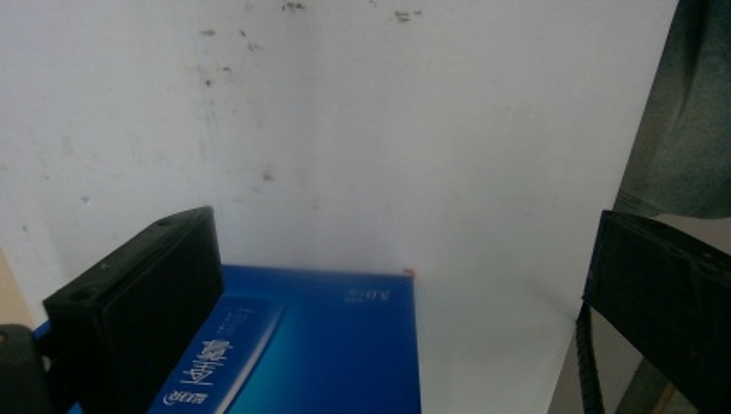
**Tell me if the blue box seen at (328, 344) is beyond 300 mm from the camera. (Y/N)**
N

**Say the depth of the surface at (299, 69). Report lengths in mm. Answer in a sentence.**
It's about 250 mm away.

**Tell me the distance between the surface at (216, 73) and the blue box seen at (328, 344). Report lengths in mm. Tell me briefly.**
Around 195 mm, point to point.

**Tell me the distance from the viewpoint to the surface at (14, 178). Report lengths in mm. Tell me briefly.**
Close to 296 mm.

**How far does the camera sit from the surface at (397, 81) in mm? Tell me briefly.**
Roughly 249 mm.

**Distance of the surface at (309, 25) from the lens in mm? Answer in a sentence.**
The depth is 238 mm.

